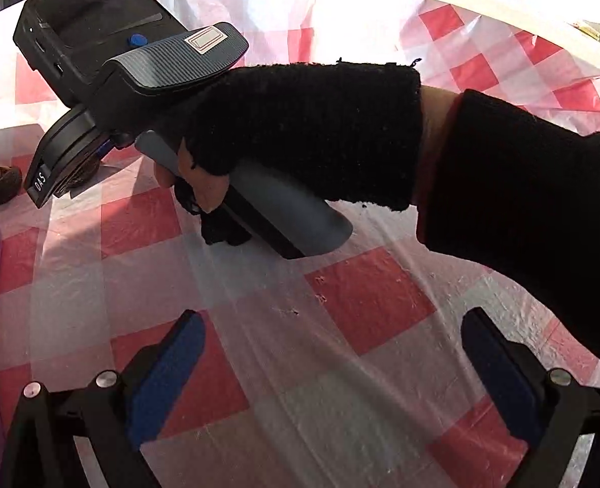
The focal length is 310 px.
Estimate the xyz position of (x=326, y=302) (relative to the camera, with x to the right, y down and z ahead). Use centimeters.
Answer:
(1.3, 3.1, 16.3)

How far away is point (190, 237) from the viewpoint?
186mm

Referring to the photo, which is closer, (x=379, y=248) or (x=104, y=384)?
(x=104, y=384)

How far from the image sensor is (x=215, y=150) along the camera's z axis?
121mm

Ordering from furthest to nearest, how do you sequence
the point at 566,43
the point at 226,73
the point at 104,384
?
1. the point at 566,43
2. the point at 226,73
3. the point at 104,384

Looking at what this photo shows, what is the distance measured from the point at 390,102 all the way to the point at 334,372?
0.387ft

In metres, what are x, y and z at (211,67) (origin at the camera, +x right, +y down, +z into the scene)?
(-0.040, -0.074, 0.115)

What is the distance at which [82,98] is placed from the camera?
93mm

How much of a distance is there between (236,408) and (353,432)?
0.168 feet

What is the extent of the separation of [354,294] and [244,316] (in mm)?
60

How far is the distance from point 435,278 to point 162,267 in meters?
0.163

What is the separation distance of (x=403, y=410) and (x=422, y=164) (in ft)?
0.354

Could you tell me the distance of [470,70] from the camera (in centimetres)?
33.1

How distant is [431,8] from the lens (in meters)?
0.346

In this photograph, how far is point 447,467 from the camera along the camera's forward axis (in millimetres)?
102

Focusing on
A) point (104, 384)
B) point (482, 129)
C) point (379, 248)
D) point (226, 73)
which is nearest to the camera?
point (104, 384)

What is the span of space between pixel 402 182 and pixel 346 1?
0.356m

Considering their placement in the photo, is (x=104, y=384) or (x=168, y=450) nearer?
(x=104, y=384)

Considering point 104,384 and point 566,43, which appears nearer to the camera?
point 104,384

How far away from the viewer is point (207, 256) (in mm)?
176

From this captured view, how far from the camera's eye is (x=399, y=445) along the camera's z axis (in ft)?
0.368

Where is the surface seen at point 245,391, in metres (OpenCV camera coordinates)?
(-0.025, 0.065, 0.127)

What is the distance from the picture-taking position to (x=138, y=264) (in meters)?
0.167
